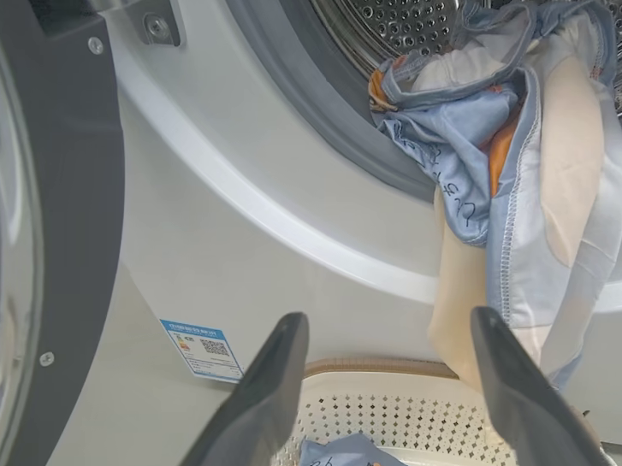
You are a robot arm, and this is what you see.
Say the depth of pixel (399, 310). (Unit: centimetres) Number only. 31.7
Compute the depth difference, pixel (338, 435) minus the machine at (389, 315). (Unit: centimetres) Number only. 11.1
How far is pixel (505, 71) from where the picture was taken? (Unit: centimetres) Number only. 20.6
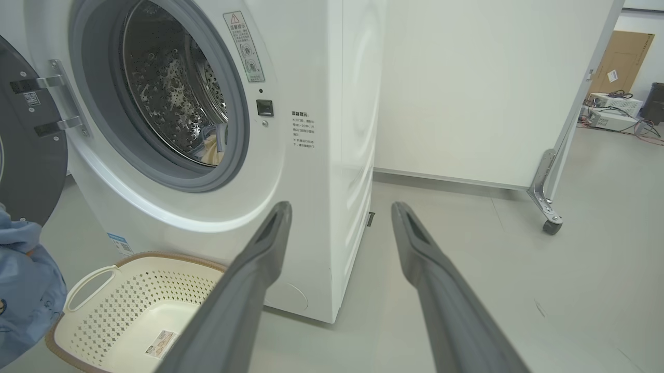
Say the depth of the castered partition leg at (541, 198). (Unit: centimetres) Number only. 90.1
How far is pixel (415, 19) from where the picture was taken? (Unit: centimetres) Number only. 75.8
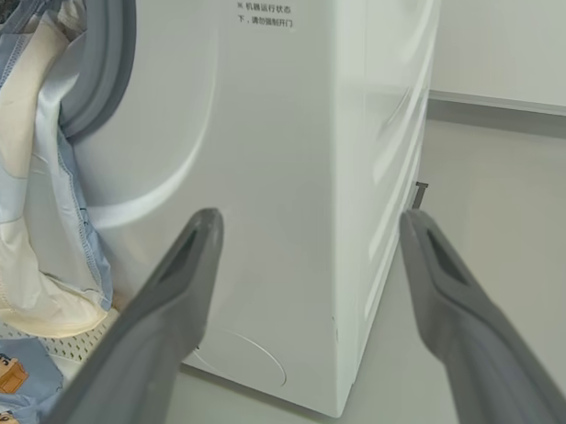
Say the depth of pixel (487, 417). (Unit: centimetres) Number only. 6.4
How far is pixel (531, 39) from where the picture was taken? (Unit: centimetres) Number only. 76.2
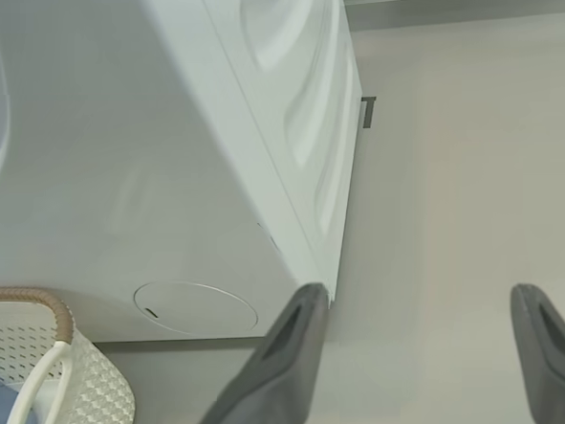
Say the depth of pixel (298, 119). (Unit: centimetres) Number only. 43.9
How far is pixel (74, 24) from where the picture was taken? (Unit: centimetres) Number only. 25.5
